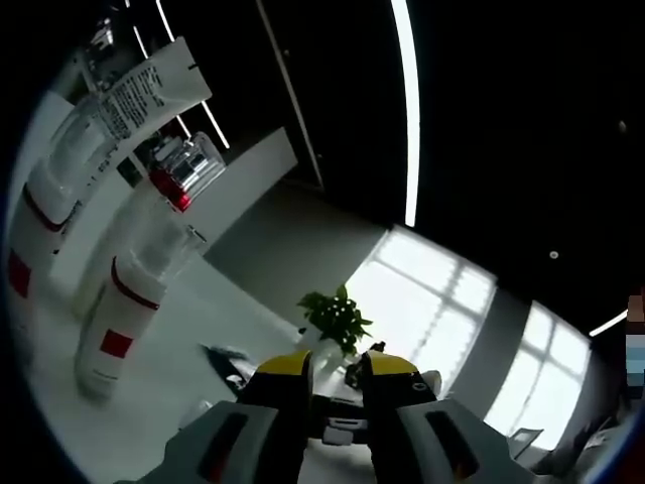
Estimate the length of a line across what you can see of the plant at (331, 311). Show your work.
Physical span ≈ 31.2 cm
Opposite edges: (317, 292), (355, 343)
Span in the image = √((355 − 317)² + (343 − 292)²) = 64 px
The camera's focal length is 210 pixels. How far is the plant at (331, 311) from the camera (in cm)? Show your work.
Distance from the camera = focal length × physical span ÷ span in the image = 210 × 31.2 ÷ 64 = 102.4 cm
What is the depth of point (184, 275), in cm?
42.3
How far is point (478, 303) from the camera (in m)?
2.176
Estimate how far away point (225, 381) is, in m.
0.195
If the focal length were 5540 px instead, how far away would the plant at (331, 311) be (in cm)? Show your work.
Distance from the camera = focal length × physical span ÷ span in the image = 5540 × 31.2 ÷ 64 = 2700.8 cm
